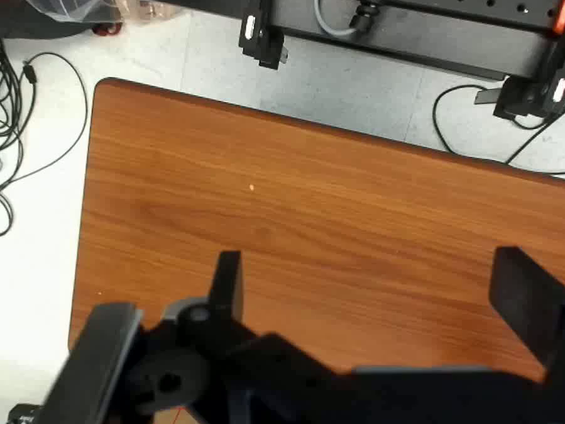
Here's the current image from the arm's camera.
sensor-to-spot at pixel (22,191) distance = 1.37 m
the spot at pixel (22,191) to the spot at pixel (16,231) dist = 0.13 m
distance from camera to the spot at pixel (194,204) = 0.51 m
